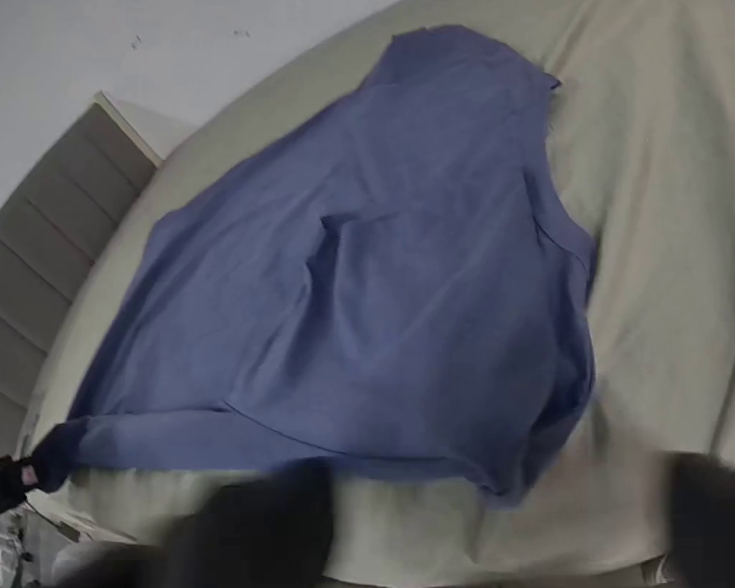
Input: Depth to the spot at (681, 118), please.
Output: The spot at (681, 118) sits 20 centimetres from the camera.
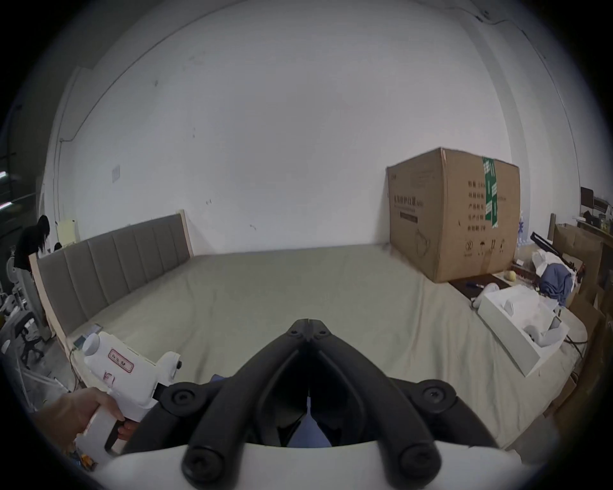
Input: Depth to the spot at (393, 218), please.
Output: The spot at (393, 218) sits 105 centimetres from the camera.
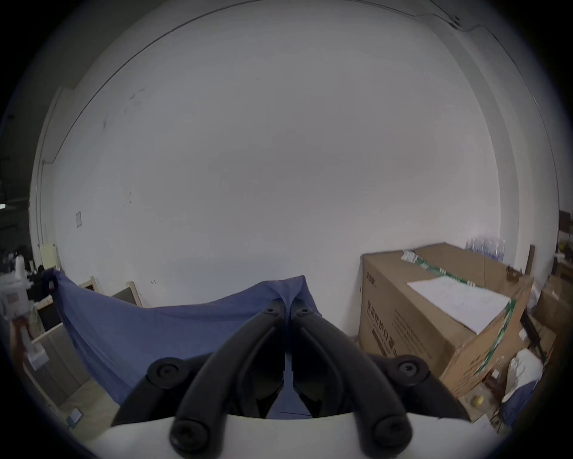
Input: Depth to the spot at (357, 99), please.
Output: The spot at (357, 99) sits 64 centimetres from the camera.
